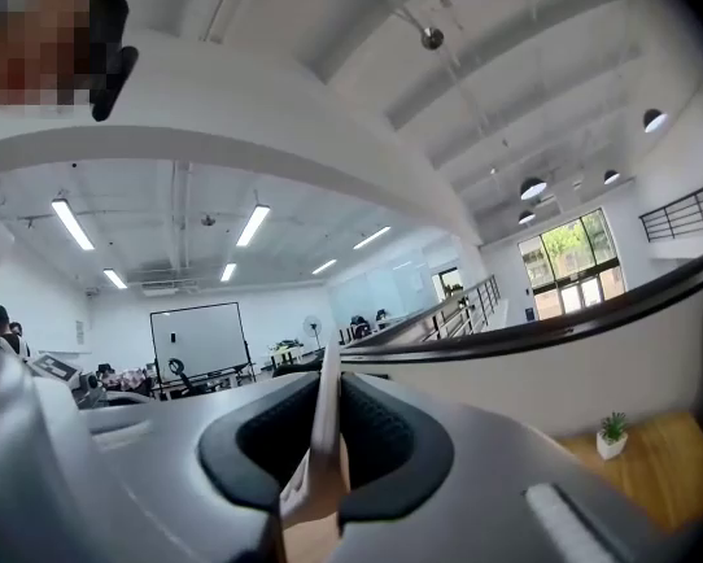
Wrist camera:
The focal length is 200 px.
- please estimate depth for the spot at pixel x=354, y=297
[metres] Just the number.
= 6.50
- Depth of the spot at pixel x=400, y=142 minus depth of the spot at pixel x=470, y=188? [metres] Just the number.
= -1.86
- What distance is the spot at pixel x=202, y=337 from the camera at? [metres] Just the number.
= 2.13
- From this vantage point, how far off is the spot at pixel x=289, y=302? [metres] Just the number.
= 6.17
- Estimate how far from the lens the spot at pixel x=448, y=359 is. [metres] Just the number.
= 0.50
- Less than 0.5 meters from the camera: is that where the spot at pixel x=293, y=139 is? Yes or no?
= no
